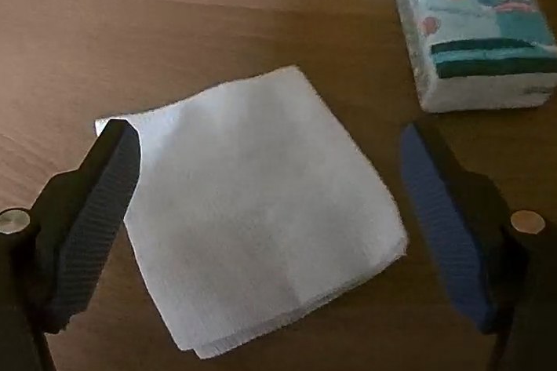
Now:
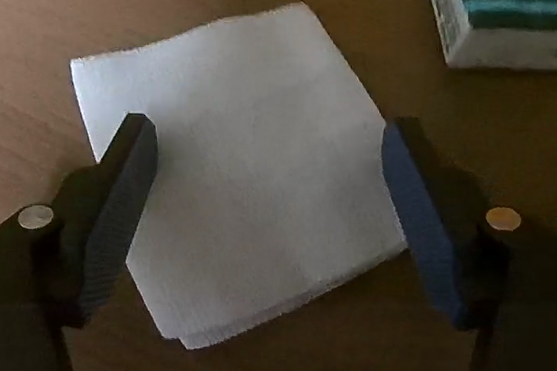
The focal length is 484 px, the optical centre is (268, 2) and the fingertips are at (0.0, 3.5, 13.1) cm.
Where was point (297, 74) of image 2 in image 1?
[289, 126]
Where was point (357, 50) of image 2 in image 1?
[342, 103]
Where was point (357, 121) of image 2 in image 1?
[342, 163]
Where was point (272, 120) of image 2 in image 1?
[267, 165]
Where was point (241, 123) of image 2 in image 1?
[239, 169]
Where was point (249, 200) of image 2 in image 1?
[249, 232]
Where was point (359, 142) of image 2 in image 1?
[343, 179]
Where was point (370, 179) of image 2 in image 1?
[353, 209]
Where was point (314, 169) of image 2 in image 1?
[304, 204]
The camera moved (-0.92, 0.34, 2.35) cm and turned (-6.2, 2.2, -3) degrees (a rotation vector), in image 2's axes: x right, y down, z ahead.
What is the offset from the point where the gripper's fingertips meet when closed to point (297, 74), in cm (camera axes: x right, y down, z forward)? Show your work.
In image 1: (289, 126)
Lens distortion: small
Without the rotation = (289, 126) rotated by (6.2, -2.2, 3) degrees = (265, 72)
Shift in x = 265 - 297 = -32 px
Pixels from centre = 265 - 268 = -3 px
Depth = (focal length * move right - pixels from centre * move ahead) / shift = (484 * (-0.92) - (-3) * 2.35) / (-32) = (-445.28 - (-7.05)) / (-32) = -438.23 / (-32) = 13.7 cm
Right of the camera = (x - centre x) * depth / focal length = (297 - 268) * 13.7 / 484 = 0.8 cm
Down from the camera = (y - centre y) * depth / focal length = (74 - 2) * 13.7 / 484 = 2.0 cm
From the fingertips = (right, down, depth) - fingertips = (0.8, 2.0, 13.7) - (0.0, 3.5, 13.1) = (0.8, -1.5, 0.6) cm
If I closed now, would that point be between the fingertips? maybe
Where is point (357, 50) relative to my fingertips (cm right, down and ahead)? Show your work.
In image 1: (342, 103)
Lens distortion: small
Without the rotation = (342, 103) rotated by (6.2, -2.2, 3) degrees = (318, 52)
Shift in x = 318 - 357 = -39 px
Pixels from centre = 318 - 268 = 50 px
Depth = (focal length * move right - pixels from centre * move ahead) / shift = (484 * (-0.92) - 50 * 2.35) / (-39) = (-445.28 - 117.5) / (-39) = -562.78 / (-39) = 14.4 cm
Right of the camera = (x - centre x) * depth / focal length = (357 - 268) * 14.4 / 484 = 2.6 cm
Down from the camera = (y - centre y) * depth / focal length = (50 - 2) * 14.4 / 484 = 1.4 cm
From the fingertips = (right, down, depth) - fingertips = (2.6, 1.4, 14.4) - (0.0, 3.5, 13.1) = (2.6, -2.1, 1.3) cm
If I closed now, would that point be between the fingertips? no
